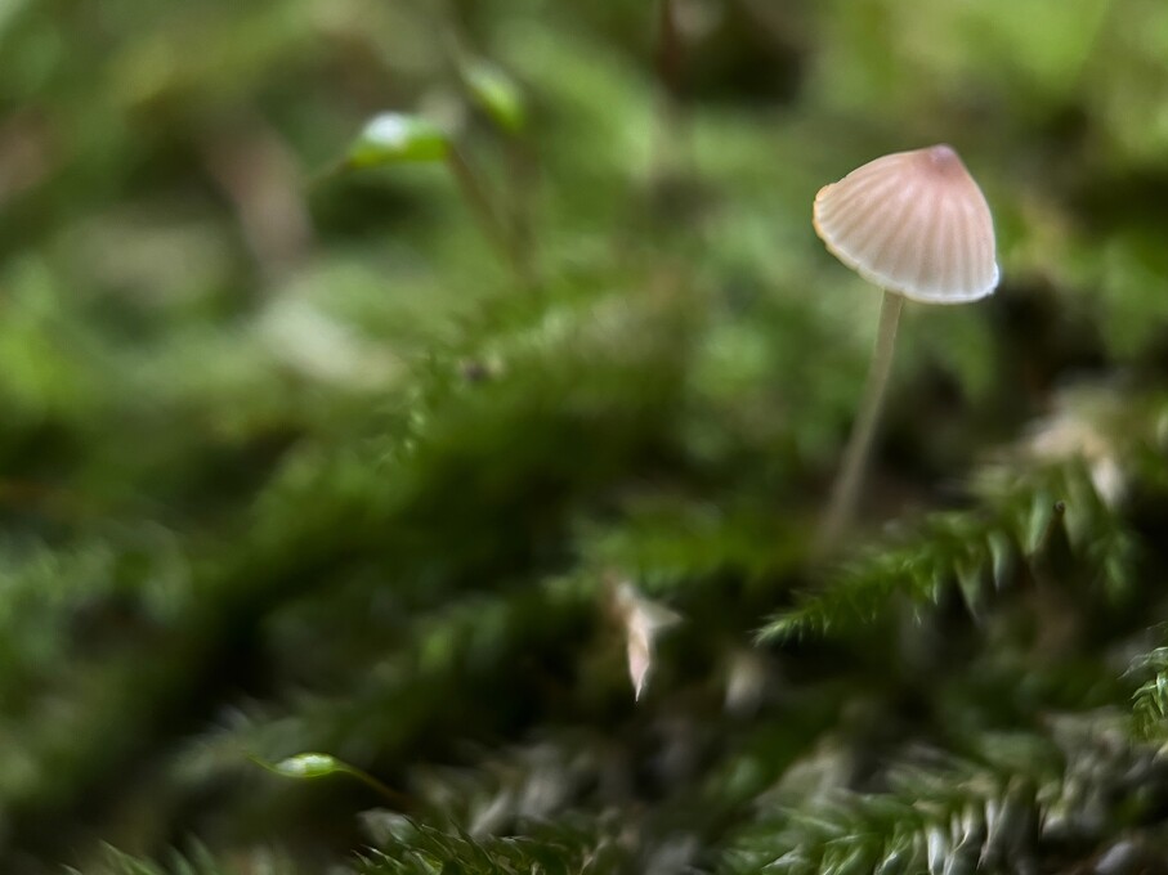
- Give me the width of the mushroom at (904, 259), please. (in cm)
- About 0.6 cm.
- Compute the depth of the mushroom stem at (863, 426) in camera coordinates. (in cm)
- About 5.0 cm.
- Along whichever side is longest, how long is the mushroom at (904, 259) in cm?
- About 1.3 cm.
